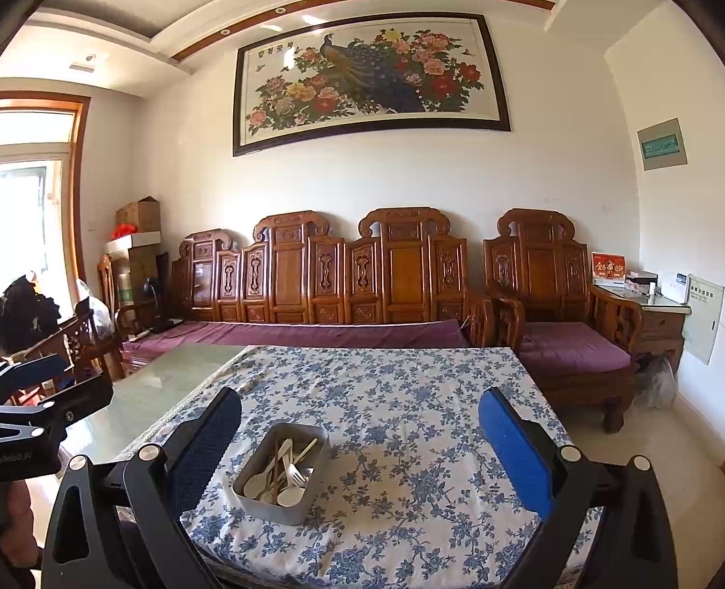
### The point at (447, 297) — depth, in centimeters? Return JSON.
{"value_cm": 158.0}

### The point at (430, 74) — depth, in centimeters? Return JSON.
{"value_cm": 141.0}

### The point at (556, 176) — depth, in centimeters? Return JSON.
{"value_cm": 141.3}

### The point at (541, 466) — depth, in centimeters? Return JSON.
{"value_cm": 6.3}

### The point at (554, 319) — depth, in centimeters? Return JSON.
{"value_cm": 143.7}

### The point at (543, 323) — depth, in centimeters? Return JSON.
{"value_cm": 138.8}

